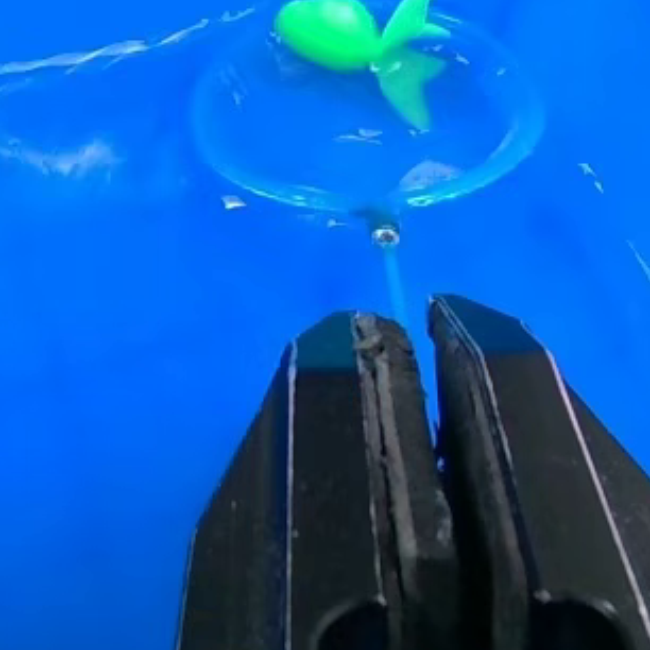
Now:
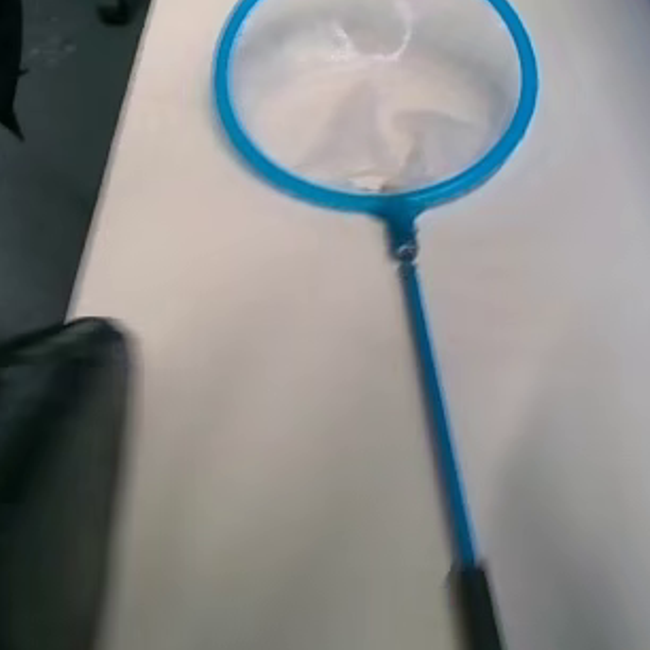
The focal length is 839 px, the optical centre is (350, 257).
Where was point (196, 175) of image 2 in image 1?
out of view
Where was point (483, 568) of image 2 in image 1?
out of view
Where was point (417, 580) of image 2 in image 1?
out of view
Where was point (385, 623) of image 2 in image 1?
out of view
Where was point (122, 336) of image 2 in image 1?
on the gripper
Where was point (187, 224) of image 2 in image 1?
out of view
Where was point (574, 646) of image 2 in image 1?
out of view
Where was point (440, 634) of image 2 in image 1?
out of view
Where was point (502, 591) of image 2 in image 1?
out of view
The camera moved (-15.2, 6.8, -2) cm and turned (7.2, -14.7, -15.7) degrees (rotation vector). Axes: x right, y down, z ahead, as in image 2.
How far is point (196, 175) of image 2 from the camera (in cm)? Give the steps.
Same point in image 1: out of view, so can't triangulate
Depth by eye ≈ 20.8 cm
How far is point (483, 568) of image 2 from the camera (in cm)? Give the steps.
Same point in image 1: out of view, so can't triangulate
Depth by eye ≈ 14.2 cm
